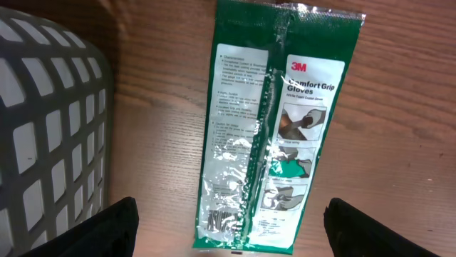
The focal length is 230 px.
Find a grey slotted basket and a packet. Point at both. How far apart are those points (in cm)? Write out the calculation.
Grey slotted basket: pixel (58, 81), depth ≈ 13.6 cm
Packet: pixel (283, 43), depth ≈ 22.5 cm
Difference across the image ≈ 16.4 cm
Depth difference = 22.5 − 13.6 = 8.9 cm
Total distance = √(difference across the image² + depth difference²) = √(16.4² + 8.9²) = 18.7 cm
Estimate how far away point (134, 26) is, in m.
0.224
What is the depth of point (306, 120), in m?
0.247
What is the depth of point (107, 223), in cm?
7.6
